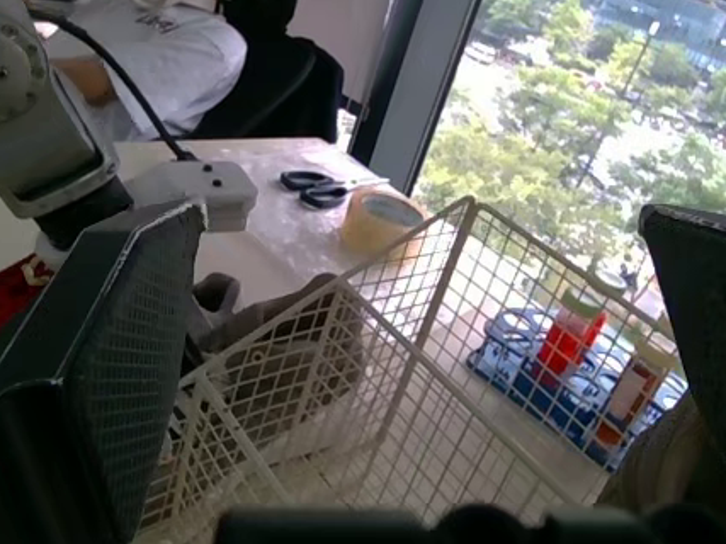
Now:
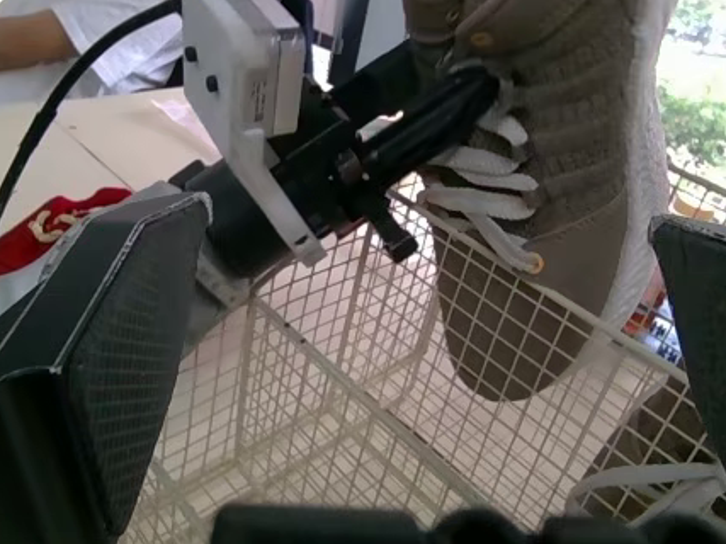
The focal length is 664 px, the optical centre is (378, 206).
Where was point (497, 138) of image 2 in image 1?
moved
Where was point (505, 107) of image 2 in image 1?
moved
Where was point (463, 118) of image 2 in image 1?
moved
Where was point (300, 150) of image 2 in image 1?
moved
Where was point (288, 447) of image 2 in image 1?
hidden
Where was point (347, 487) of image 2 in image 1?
out of view
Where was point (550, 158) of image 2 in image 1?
moved
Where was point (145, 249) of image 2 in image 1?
on the gripper
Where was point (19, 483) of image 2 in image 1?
on the gripper
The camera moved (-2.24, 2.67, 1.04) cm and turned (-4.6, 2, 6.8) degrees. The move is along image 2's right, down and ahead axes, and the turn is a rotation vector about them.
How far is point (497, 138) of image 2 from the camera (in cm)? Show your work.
Match in image 1: it moved, so can't triangulate
Estimated depth ~ 23.4 cm
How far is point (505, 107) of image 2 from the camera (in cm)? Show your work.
Match in image 1: it moved, so can't triangulate
Estimated depth ~ 22.9 cm
